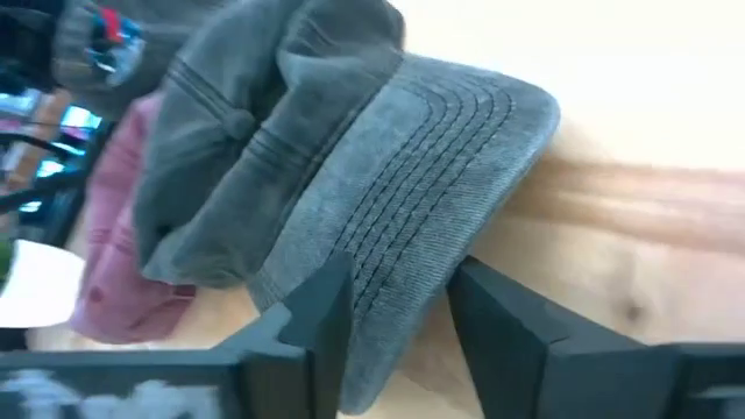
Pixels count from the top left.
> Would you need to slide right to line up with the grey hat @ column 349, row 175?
No
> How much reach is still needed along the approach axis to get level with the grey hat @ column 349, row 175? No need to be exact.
3 cm
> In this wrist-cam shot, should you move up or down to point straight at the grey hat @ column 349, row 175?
Up
